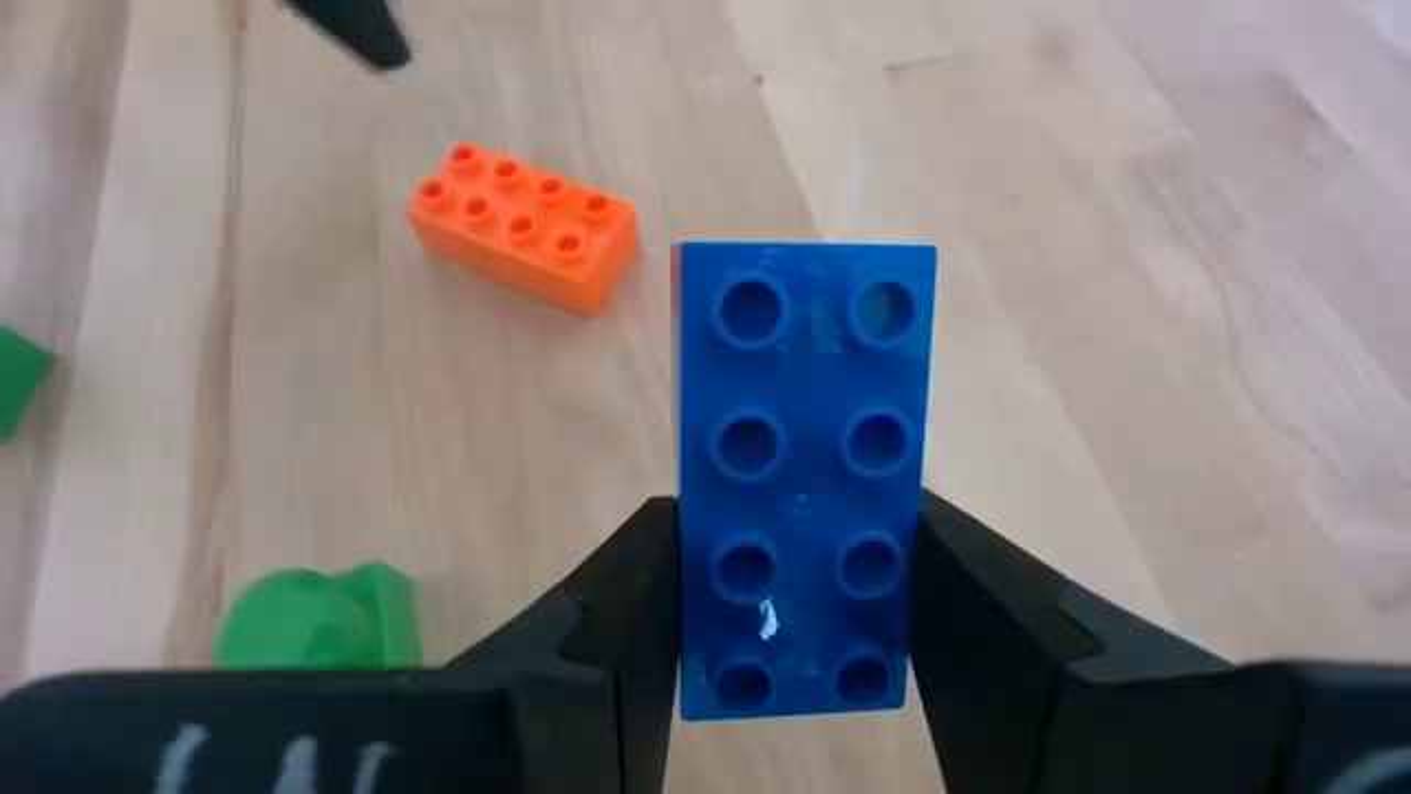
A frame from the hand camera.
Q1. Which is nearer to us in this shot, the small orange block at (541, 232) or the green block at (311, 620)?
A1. green block

